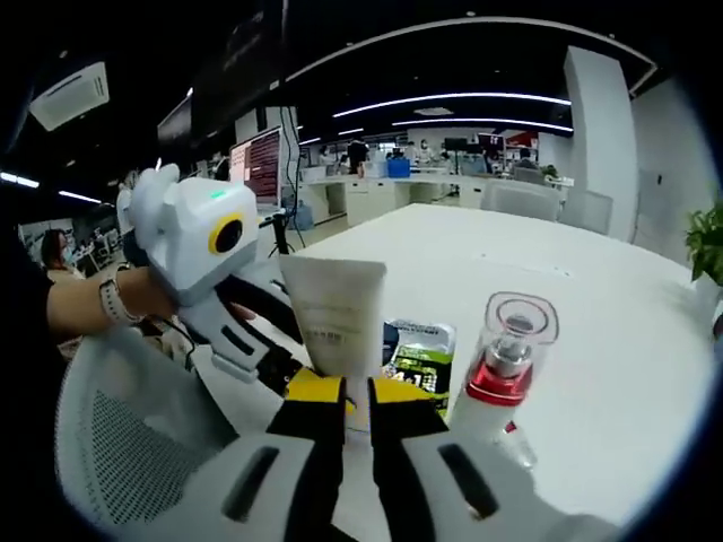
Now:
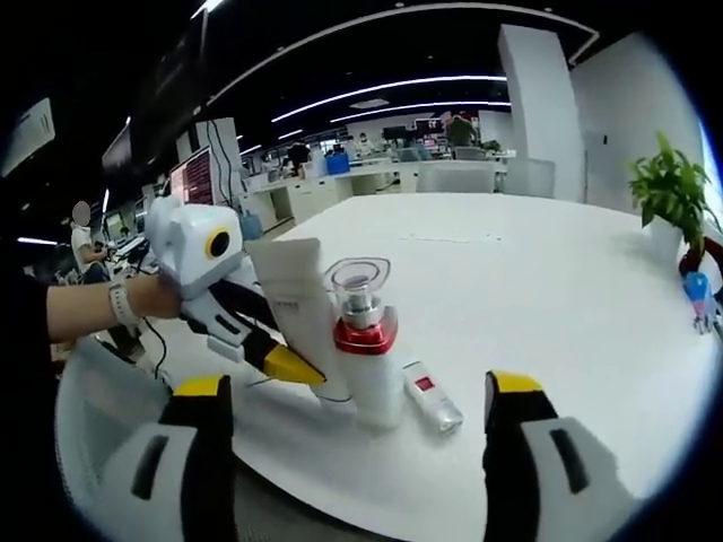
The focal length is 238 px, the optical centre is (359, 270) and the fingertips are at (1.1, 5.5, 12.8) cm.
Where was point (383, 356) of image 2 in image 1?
[512, 408]
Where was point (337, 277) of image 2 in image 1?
[502, 311]
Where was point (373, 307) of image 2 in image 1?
[524, 358]
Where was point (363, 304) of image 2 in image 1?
[517, 352]
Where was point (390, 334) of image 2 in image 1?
[526, 385]
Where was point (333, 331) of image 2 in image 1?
[468, 374]
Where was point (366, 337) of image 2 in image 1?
[505, 387]
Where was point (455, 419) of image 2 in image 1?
[531, 464]
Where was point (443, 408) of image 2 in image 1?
[523, 453]
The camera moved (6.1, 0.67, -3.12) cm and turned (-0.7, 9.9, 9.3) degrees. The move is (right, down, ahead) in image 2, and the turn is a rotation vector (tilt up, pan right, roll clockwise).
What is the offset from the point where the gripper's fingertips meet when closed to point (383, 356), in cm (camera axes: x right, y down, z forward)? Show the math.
In image 1: (512, 408)
Lens distortion: too large to triangulate
Depth by eye ≈ 13.8 cm
Right of the camera ≈ 1.5 cm
Down from the camera ≈ 5.2 cm
Offset = (right, down, depth) - fingertips = (1.5, 5.2, 13.8) - (1.1, 5.5, 12.8) = (0.4, -0.3, 1.0) cm
Would the fingertips close on that exact spot? maybe
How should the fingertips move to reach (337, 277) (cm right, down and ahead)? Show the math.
In image 1: (502, 311)
Lens distortion: too large to triangulate
Depth by eye ≈ 13.7 cm
Right of the camera = (x - centre x) × depth / focal length = (337 - 359) × 13.7 / 238 = -1.3 cm
Down from the camera = (y - centre y) × depth / focal length = (277 - 270) × 13.7 / 238 = 0.4 cm
Offset = (right, down, depth) - fingertips = (-1.3, 0.4, 13.7) - (1.1, 5.5, 12.8) = (-2.4, -5.1, 0.9) cm
Would the fingertips close on that exact spot? no
